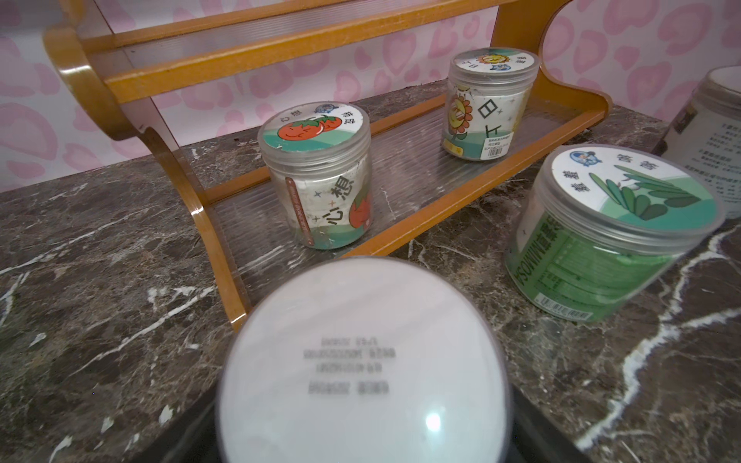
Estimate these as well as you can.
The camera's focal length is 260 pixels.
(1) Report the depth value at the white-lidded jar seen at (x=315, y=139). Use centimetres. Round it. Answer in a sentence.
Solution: The depth of the white-lidded jar seen at (x=315, y=139) is 18 centimetres.
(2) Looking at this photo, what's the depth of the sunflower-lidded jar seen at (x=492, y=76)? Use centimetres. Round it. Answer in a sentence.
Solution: From where the picture was taken, the sunflower-lidded jar seen at (x=492, y=76) is about 24 centimetres away.
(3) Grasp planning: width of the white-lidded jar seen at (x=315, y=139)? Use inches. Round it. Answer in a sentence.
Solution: To grasp the white-lidded jar seen at (x=315, y=139), the gripper must open about 3 inches.
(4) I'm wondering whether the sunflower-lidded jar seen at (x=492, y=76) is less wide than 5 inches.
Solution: yes
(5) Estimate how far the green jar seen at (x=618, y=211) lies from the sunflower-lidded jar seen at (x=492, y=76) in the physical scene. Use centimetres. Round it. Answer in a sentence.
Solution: The distance from the sunflower-lidded jar seen at (x=492, y=76) to the green jar seen at (x=618, y=211) is 16 centimetres.
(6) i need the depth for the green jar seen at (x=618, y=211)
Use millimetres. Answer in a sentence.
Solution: The z-distance from the camera to the green jar seen at (x=618, y=211) is 136 millimetres.
